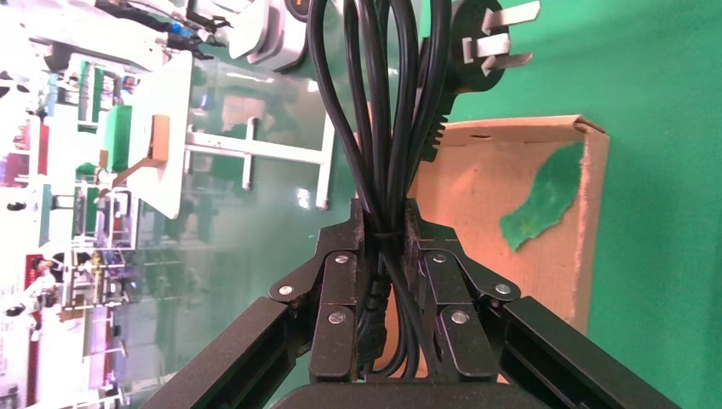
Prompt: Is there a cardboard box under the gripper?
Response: Yes, an open cardboard box is sitting beneath the gripper.

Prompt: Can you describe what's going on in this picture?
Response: A black gripper is holding a bundled black cable over an open cardboard box on a green surface. A ragged green piece lies inside the box. Off to the left is a bright room with a shiny floor, white tables and assorted equipment.

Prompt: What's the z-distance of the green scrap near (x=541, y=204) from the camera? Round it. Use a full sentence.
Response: Measured from the camera, the green scrap near (x=541, y=204) is 0.29 metres away.

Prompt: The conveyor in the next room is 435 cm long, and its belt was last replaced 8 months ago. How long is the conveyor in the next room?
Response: The conveyor in the next room is 435 cm long.

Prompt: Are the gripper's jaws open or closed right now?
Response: Closed around a black cord.

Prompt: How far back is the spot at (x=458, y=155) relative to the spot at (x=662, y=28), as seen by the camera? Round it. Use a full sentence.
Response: The difference in camera distance, the spot at (x=458, y=155) minus the spot at (x=662, y=28), is 0.11 metres.

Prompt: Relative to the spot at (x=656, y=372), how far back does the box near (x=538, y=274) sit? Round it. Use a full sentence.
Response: The additional distance from the camera to the box near (x=538, y=274), beyond the spot at (x=656, y=372), is 0.06 metres.

